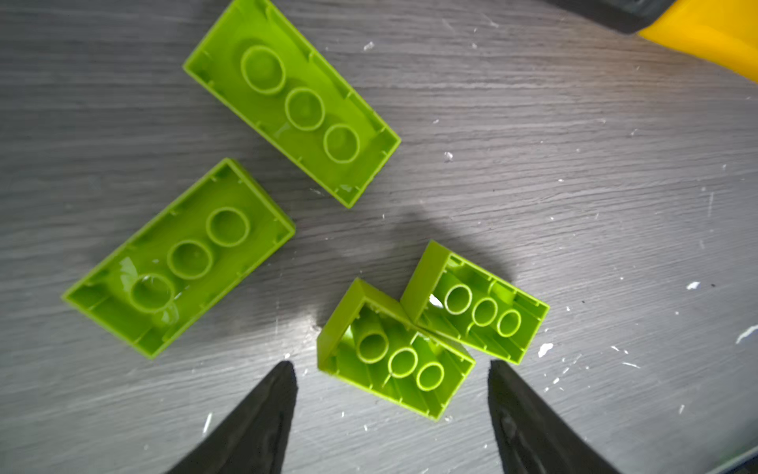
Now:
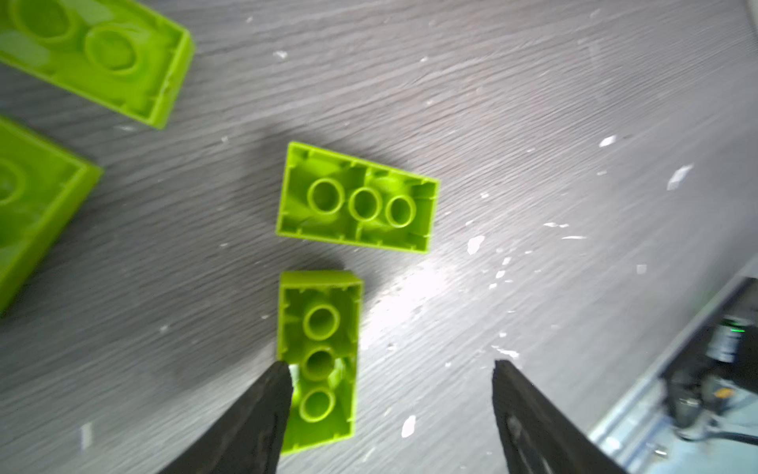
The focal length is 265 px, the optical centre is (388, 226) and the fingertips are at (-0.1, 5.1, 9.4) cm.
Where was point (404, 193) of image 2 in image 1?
[516, 308]
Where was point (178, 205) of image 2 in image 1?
[332, 261]
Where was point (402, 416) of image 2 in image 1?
out of view
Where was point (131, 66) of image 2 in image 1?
[349, 158]
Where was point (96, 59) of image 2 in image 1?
[327, 147]
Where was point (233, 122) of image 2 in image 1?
[394, 204]
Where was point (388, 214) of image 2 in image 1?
[499, 323]
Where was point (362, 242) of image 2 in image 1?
[472, 344]
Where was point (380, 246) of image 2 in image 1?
[484, 350]
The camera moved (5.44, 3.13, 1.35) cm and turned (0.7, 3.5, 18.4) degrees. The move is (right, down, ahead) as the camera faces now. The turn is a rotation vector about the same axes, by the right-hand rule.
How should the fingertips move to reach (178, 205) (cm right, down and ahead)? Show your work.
Match in image 1: (332, 261)
Lens distortion: small
Corrected for the turn = (332, 261) rotated by (-0.7, -3.5, -18.4) degrees = (330, 283)
Disparity in x = 330 - 178 = 152 px
Pixels from centre = 330 - 388 = -58 px
Depth = (focal length * move right - pixels from centre * move ahead) / disparity = (265 * 5.44 - (-58) * 1.35) / 152 = (1441.6 - (-78.3)) / 152 = 1519.9 / 152 = 10.0 cm
Right of the camera = (x - centre x) * depth / focal length = (178 - 388) * 10.0 / 265 = -7.9 cm
Down from the camera = (y - centre y) * depth / focal length = (205 - 226) * 10.0 / 265 = -0.8 cm
Offset = (right, down, depth) - fingertips = (-7.9, -0.8, 10.0) - (-0.1, 5.1, 9.4) = (-7.8, -5.9, 0.6) cm
Between the fingers? no
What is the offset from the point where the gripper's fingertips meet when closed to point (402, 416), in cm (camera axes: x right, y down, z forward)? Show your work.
Match in image 1: out of view, so can't triangulate
Estimated depth ~ 15.0 cm
Right of the camera ~ 0.8 cm
Down from the camera ~ 10.1 cm
Offset = (right, down, depth) - fingertips = (0.8, 10.1, 15.0) - (-0.1, 5.1, 9.4) = (0.9, 5.0, 5.6) cm
Between the fingers? no
